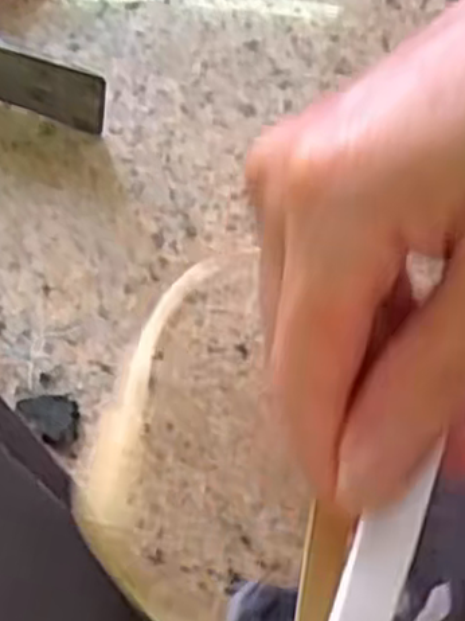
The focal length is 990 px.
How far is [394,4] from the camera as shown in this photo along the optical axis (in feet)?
1.099

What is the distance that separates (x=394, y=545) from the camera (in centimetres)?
19.4

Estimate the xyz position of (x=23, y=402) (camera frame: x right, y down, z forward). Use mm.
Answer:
(-55, 24, 259)

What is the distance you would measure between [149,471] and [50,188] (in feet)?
0.300

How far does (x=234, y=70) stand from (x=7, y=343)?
0.380ft

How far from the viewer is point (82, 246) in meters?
0.285

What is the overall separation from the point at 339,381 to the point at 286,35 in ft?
0.567

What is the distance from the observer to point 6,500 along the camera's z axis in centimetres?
22.5

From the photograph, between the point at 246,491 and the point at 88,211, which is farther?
the point at 88,211

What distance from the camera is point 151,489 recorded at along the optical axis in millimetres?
254

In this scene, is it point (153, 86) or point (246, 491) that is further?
point (153, 86)

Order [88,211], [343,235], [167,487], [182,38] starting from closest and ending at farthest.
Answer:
[343,235] → [167,487] → [88,211] → [182,38]

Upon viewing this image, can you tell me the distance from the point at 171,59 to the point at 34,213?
0.070 metres

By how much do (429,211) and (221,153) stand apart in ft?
0.436

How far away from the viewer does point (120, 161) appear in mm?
298

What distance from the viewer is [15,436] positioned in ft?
0.777

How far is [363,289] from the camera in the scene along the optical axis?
182mm

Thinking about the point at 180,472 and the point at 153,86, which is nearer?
the point at 180,472

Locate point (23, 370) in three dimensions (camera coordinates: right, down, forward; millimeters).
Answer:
(-56, 16, 265)

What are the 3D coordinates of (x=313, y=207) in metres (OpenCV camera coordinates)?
(0.014, -0.018, 0.180)

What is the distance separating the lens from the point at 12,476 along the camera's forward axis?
0.748 ft

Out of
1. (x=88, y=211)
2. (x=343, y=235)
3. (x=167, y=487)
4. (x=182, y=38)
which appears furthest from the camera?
(x=182, y=38)

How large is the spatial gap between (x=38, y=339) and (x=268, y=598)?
9.8cm
